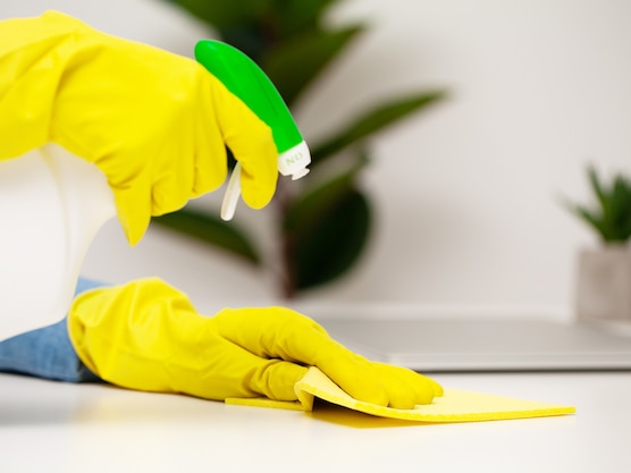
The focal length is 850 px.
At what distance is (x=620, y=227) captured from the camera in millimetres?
1507

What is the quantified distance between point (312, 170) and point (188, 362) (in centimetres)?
128

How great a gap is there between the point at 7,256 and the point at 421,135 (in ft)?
5.40

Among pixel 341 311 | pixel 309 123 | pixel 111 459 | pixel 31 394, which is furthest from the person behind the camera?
pixel 309 123

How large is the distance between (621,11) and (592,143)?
356 millimetres

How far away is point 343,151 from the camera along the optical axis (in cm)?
187

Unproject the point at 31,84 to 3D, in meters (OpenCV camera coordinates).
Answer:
(-0.17, -0.09, 0.50)

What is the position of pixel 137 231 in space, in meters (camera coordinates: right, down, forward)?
(-0.12, 0.00, 0.55)

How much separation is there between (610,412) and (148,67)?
45 cm

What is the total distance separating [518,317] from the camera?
5.04 ft

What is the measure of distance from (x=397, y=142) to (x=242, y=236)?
50 centimetres

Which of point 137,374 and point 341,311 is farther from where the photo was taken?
point 341,311

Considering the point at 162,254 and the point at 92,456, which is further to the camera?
the point at 162,254

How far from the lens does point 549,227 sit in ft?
7.04

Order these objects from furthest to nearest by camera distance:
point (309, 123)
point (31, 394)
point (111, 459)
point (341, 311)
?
point (309, 123) > point (341, 311) > point (31, 394) > point (111, 459)

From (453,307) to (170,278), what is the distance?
2.20ft

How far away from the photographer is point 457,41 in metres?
2.12

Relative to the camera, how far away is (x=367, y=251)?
1.96m

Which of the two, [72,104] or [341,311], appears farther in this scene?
[341,311]

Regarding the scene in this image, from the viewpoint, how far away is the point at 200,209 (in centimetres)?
182

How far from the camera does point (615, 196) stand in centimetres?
149

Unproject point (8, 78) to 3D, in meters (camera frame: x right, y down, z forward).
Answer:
(-0.18, -0.09, 0.49)

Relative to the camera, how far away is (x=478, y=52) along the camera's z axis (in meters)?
2.13
